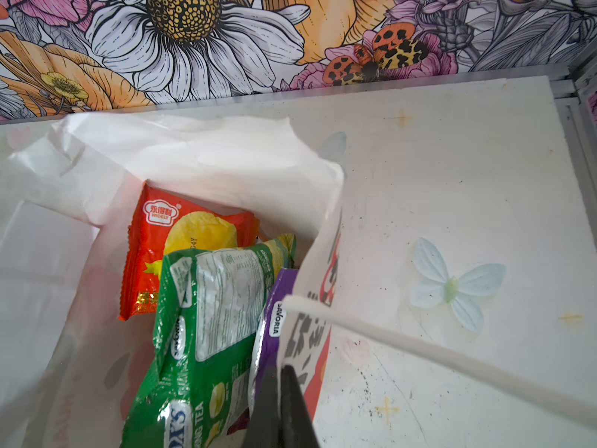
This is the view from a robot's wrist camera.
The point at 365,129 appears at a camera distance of 0.401 m.
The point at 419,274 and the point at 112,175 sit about 0.337 m from each other.
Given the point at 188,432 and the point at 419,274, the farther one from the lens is the point at 419,274.
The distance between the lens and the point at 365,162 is 0.385 m.
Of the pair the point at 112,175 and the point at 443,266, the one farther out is the point at 443,266.
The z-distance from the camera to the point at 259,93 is 0.461 m.
